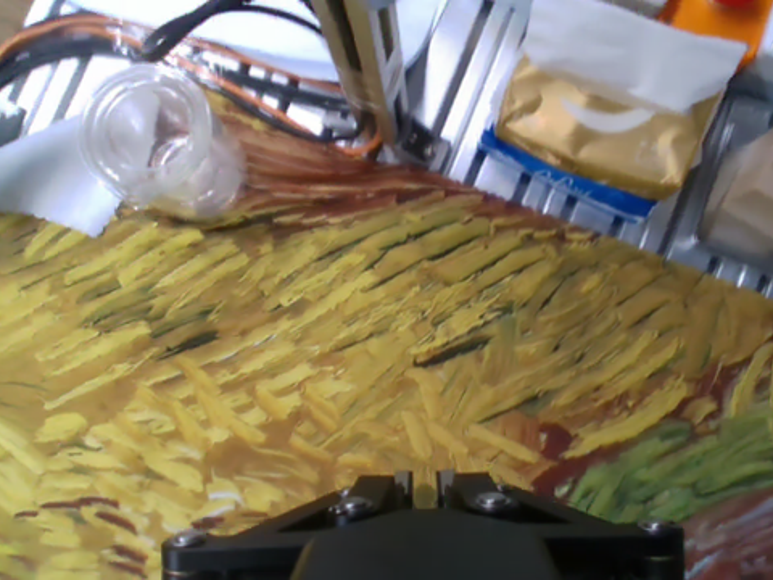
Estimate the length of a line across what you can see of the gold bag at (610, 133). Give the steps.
Physical span ~ 13.1 cm
Edges: (501, 113), (695, 149)
Span in pixels = sqrt((695 - 501)**2 + (149 - 113)**2) = 197 px
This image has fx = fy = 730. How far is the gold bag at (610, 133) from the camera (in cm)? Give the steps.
Depth = focal length * physical span / span in pixels = 730 * 13.1 / 197 = 48.5 cm
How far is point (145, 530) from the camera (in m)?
0.534
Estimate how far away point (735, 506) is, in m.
0.538
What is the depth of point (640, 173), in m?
0.489
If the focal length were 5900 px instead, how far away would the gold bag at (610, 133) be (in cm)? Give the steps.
Depth = focal length * physical span / span in pixels = 5900 * 13.1 / 197 = 392.3 cm
